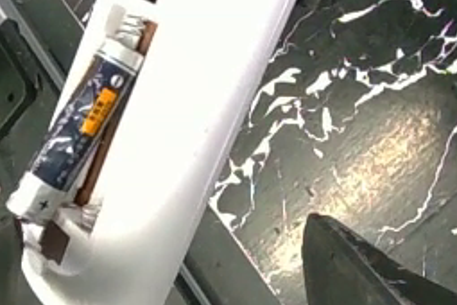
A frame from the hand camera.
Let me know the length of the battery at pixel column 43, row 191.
I'd guess 0.049 m.
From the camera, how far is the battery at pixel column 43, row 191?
Depth: 0.149 m.
